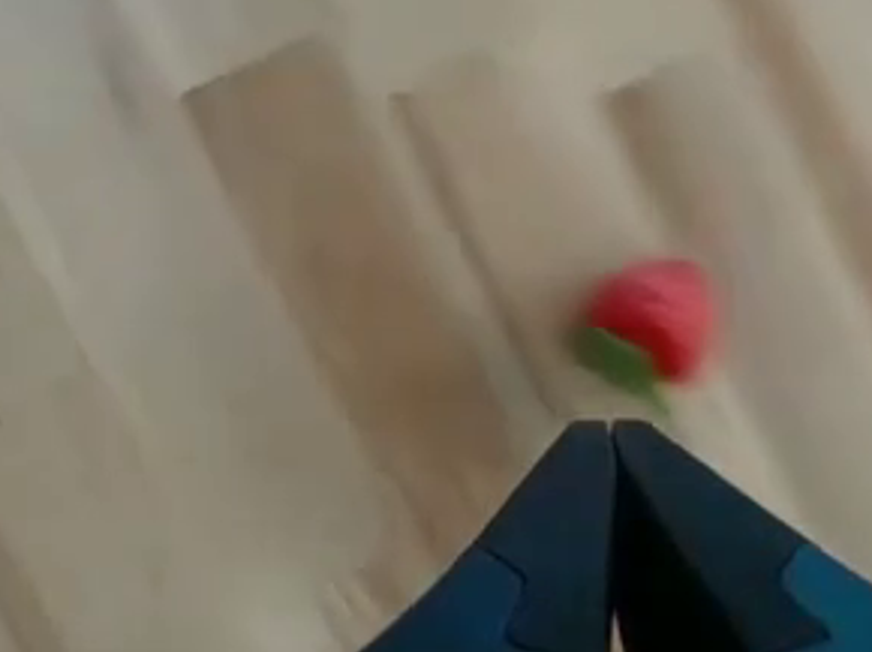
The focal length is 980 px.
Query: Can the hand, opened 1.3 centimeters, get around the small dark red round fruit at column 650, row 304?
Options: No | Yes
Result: No
